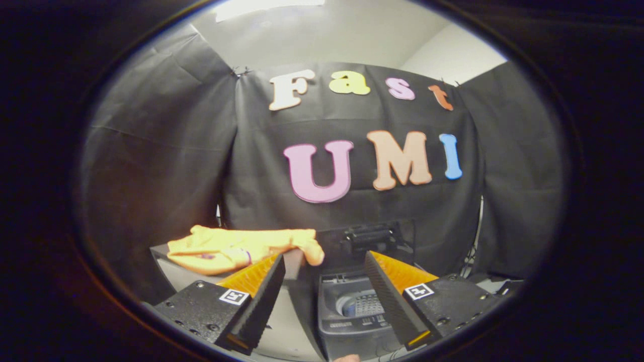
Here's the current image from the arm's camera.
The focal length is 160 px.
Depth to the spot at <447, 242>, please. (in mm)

689 millimetres

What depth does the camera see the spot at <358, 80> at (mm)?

721 millimetres

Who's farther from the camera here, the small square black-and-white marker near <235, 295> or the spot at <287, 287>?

The spot at <287, 287>

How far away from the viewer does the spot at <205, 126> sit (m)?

0.511 metres

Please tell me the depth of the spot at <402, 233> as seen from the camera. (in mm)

486 millimetres

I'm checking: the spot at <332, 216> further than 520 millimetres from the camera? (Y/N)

Y

